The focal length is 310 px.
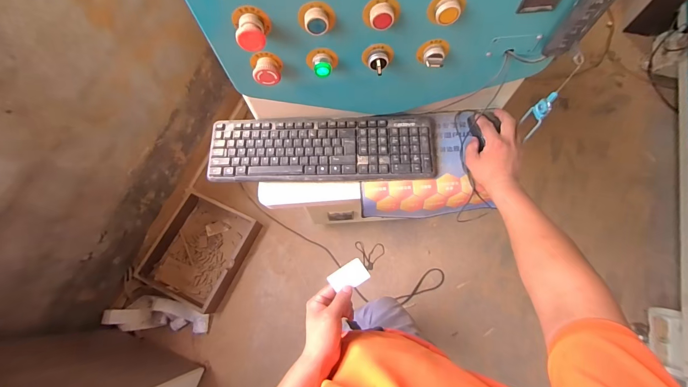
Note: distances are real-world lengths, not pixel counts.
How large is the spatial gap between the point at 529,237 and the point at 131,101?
1566 mm

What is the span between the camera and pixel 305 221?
163.5 cm

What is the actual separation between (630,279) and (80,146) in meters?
2.371

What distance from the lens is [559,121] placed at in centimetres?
174.1

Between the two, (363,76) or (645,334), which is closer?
(363,76)

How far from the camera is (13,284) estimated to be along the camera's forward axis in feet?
3.625

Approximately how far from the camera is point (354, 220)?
1.595 meters

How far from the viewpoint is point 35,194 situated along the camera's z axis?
3.636 feet

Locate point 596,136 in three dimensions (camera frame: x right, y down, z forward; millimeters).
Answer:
(1408, -315, 1703)

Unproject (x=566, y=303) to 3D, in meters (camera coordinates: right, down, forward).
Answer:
(0.257, 0.127, 0.353)

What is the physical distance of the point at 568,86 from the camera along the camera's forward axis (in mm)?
1676

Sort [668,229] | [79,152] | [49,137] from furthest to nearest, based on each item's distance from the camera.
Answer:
[668,229] → [79,152] → [49,137]

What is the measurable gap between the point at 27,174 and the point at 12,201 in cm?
9.8

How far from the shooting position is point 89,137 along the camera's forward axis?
122.5cm

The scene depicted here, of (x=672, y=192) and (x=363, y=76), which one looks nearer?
(x=363, y=76)

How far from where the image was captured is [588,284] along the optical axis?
35.4 cm

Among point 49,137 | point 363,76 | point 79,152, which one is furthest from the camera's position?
point 79,152

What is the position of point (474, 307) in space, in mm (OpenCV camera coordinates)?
(603, 526, 1413)

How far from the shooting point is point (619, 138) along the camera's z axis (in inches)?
65.71

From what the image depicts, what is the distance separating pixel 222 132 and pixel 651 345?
176.9cm

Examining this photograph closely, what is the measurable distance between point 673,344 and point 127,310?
2356 millimetres

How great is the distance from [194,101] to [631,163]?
2408mm

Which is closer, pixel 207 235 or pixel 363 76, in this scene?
pixel 363 76
